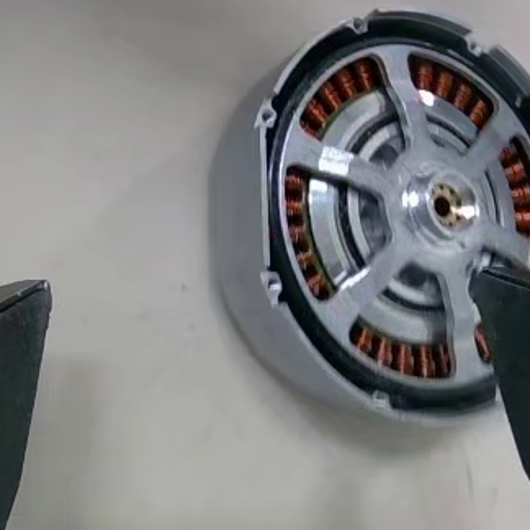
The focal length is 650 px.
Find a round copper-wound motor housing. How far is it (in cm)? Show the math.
Location: (385, 169)
Endpoints: (293, 382), (484, 49)
Apparent span = sqrt((484 - 293)**2 + (382 - 49)**2) = 384 px
Actual span ~ 9.9 cm
Depth = focal length * actual span / apparent span = 650 * 9.9 / 384 = 16.8 cm
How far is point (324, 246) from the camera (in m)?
0.147
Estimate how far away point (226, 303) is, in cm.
16.0
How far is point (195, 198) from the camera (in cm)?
16.3
